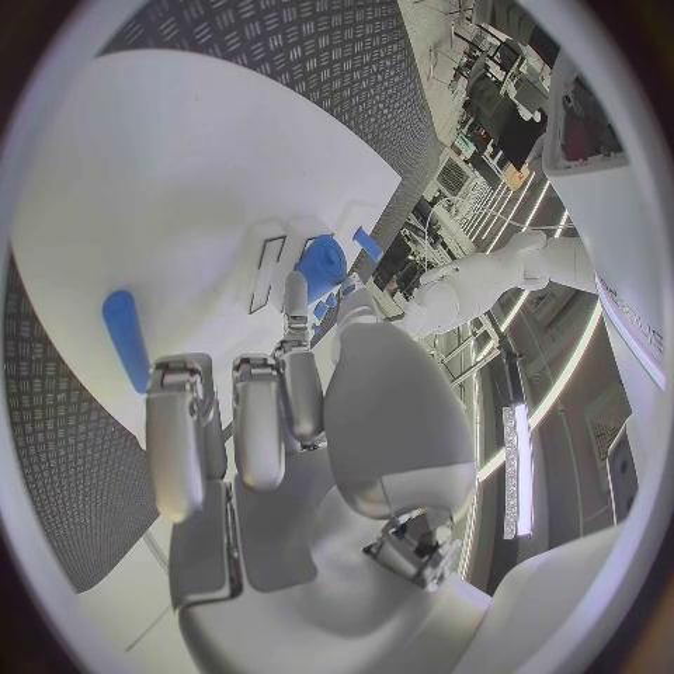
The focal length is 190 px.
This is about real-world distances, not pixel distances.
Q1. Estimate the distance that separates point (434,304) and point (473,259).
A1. 13.1 cm

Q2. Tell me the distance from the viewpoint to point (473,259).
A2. 31.1 cm

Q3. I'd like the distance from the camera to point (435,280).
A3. 32.9 cm

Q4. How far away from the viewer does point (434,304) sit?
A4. 31.8 cm

